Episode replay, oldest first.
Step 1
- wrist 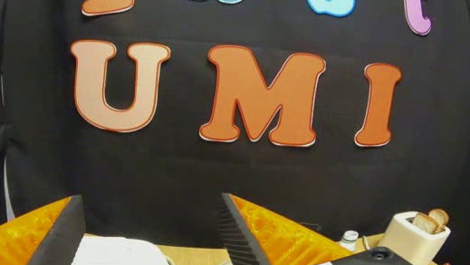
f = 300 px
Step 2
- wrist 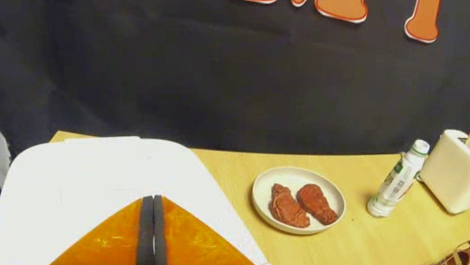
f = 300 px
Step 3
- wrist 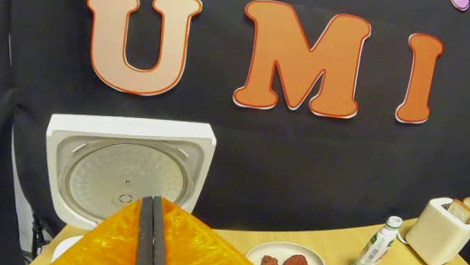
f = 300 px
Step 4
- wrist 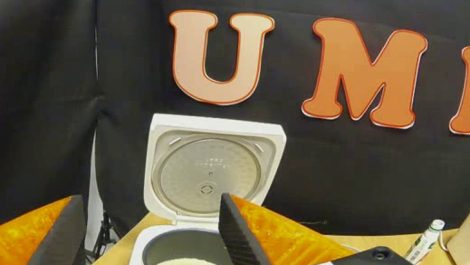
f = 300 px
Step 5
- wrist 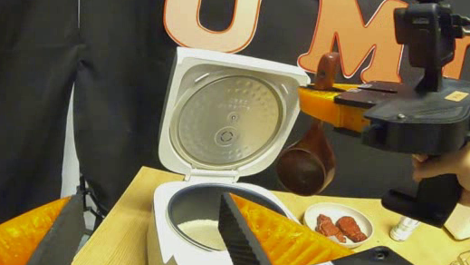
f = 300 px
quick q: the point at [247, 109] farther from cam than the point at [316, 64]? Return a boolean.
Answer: false
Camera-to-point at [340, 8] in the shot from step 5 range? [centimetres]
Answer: 72.5
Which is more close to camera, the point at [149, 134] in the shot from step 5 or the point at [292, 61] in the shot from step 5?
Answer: point at [292, 61] in the shot from step 5
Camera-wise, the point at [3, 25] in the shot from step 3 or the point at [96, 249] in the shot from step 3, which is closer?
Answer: point at [96, 249] in the shot from step 3
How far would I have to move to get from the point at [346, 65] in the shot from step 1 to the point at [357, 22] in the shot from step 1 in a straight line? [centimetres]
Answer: 16.9
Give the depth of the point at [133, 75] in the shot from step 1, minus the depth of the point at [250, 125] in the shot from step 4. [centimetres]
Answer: 31.4
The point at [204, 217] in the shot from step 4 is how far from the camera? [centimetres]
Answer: 56.3
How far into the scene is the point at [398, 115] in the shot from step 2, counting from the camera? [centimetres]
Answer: 80.7
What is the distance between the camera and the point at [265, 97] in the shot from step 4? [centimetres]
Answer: 82.4
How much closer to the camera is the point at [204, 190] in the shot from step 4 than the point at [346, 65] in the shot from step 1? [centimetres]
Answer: 31.0
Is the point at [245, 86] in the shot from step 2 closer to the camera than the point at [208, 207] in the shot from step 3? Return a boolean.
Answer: true
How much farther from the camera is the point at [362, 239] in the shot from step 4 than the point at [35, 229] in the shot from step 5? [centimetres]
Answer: 71.1
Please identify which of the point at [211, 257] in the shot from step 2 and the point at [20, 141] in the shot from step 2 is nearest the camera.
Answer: point at [211, 257] in the shot from step 2
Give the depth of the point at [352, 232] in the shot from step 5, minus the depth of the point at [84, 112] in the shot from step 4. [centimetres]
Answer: -22.3
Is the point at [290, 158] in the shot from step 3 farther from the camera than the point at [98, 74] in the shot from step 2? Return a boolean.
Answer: true
